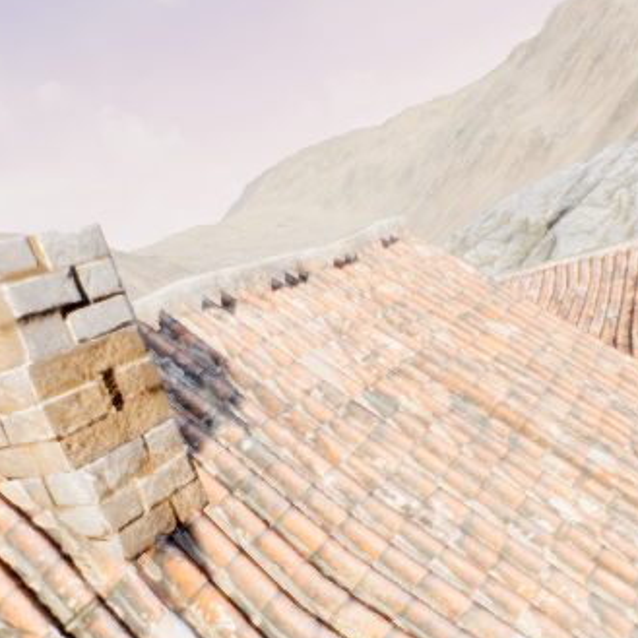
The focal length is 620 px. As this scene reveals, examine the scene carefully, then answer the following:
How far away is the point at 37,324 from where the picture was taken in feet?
6.88

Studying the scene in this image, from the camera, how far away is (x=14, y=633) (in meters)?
1.81

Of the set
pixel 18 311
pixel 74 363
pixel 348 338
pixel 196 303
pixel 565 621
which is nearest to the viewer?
pixel 18 311

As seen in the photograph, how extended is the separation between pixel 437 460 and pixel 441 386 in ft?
2.62

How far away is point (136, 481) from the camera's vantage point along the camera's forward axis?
2257 millimetres

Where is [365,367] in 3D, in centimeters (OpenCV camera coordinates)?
(29, 33, 402)

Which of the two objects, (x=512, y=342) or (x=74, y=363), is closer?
(x=74, y=363)

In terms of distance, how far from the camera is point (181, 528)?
2394 mm

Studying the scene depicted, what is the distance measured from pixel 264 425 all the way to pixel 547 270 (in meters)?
9.12

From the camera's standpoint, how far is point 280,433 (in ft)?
10.1

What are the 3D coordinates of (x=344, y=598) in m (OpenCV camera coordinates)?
(0.10, 1.11, 2.32)

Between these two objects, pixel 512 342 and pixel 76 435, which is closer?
pixel 76 435

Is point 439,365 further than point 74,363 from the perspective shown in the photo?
Yes

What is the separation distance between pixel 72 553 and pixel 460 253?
69.1 feet

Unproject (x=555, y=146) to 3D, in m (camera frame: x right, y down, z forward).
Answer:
(25.98, -18.43, 73.54)

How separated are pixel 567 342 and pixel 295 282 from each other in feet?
8.49

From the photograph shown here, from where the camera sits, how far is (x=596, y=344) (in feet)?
19.1

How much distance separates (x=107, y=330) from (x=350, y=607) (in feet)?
4.68

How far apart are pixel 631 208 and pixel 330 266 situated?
1712cm

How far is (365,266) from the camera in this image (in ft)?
17.6

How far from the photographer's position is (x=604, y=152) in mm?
24402

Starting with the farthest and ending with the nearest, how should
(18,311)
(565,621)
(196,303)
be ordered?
1. (196,303)
2. (565,621)
3. (18,311)

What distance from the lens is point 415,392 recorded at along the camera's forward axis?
3922 mm
